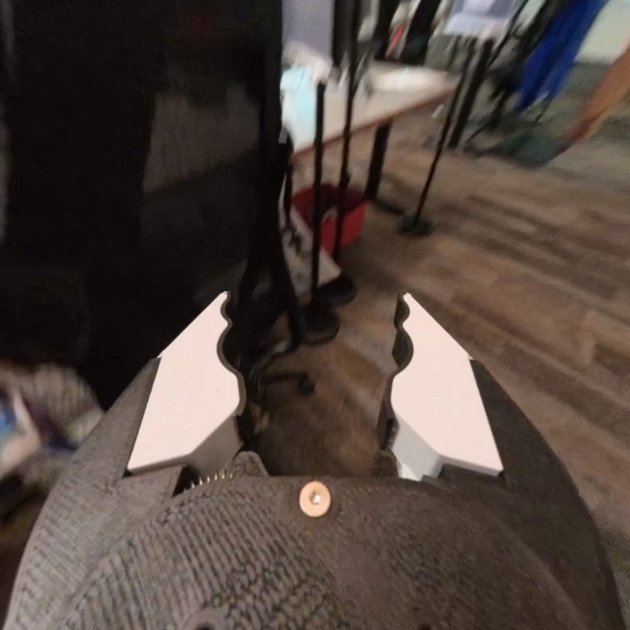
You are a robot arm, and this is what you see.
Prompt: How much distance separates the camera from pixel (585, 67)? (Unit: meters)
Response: About 4.708 meters from the camera.

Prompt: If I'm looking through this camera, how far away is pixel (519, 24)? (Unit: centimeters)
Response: Depth: 211.2 centimeters.

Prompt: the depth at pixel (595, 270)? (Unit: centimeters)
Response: I'd estimate 150.3 centimeters.

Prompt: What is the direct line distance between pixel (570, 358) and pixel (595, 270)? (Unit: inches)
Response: The distance is about 28.9 inches.

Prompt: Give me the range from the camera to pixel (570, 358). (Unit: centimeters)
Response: Roughly 116.0 centimeters.

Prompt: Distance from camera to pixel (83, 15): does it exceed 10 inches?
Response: No.

